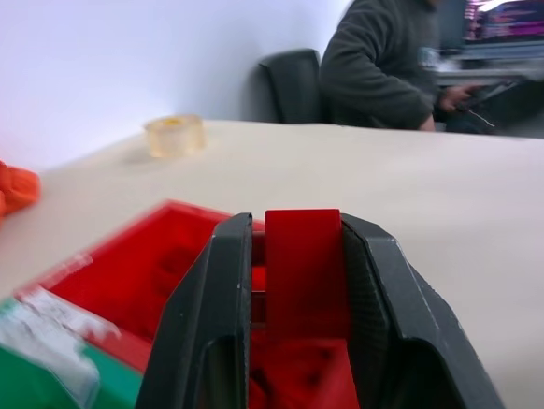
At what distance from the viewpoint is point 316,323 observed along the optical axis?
0.083 meters

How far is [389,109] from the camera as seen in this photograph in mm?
881

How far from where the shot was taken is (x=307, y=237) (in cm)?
8.9

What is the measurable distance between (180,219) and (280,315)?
0.714ft

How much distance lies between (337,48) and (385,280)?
94.1cm

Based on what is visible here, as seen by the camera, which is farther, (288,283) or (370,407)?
(288,283)

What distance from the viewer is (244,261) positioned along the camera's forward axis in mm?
72

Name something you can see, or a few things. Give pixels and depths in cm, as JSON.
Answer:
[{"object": "person", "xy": [389, 62], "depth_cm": 94.0}, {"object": "short red block", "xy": [301, 263], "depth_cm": 8.7}]

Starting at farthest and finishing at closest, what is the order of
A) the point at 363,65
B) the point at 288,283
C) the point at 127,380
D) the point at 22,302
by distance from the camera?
the point at 363,65
the point at 22,302
the point at 127,380
the point at 288,283

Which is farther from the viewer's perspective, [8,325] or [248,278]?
[8,325]

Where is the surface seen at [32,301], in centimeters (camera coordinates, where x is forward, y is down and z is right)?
(19.8, 5.4, -13.3)

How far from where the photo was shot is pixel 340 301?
0.273ft

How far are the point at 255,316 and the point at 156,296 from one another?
0.199 meters

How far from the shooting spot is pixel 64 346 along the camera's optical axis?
173mm

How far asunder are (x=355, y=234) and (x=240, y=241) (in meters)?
0.026

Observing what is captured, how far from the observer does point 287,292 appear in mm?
86

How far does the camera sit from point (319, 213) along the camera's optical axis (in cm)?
9.1

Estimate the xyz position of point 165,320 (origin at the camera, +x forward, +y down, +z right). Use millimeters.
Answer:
(62, 20, -18)
